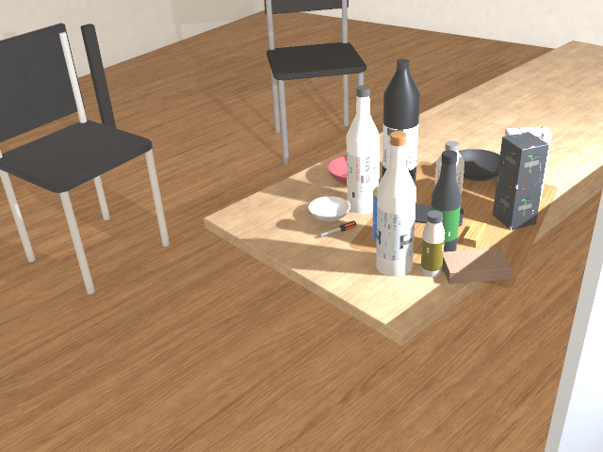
the block at <474, 234> distance to camera ... 1.44 m
measured depth of the bottle at <448, 199> ... 1.33 m
the point at <187, 448> z-depth ... 1.82 m
depth at the bowl at <480, 164> ... 1.74 m
farther from camera (the point at <480, 142> vs the point at <451, 259>) ... the point at <480, 142>
Euclidean distance the bowl at <480, 164> to the block at <474, 234> ... 0.36 m
lens-to-point at <542, 250> distance ... 2.54 m
